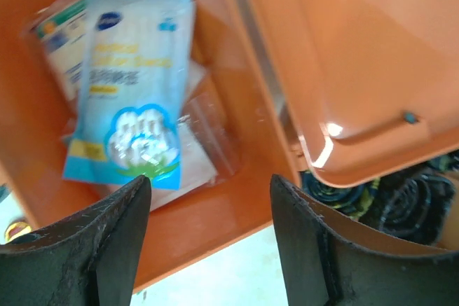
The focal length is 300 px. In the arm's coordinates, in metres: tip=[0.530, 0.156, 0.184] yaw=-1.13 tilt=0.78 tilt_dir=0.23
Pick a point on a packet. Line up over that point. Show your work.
Packet: pixel (125, 144)
Where the gripper would land: (184, 149)
Offset right in the picture ≈ -0.047 m
Offset up in the picture ≈ 0.008 m
Picture right, in the arm's axes = (cos(yaw), sin(yaw)) = (cos(-1.13), sin(-1.13)) = (0.427, -0.904)
Picture up, in the arm's axes = (-sin(yaw), cos(yaw)) = (0.904, 0.427)
Move = offset right × picture right + offset up × picture up = -0.047 × (0.427, -0.904) + 0.008 × (0.904, 0.427) = (-0.013, 0.046) m
New position = tip + move = (0.530, 0.156) + (-0.013, 0.046) = (0.517, 0.202) m
Length of the move = √((-0.013)² + 0.046²) = 0.048 m
Lined up to begin with (within 0.02 m)? 0.048 ≥ 0.02, so no
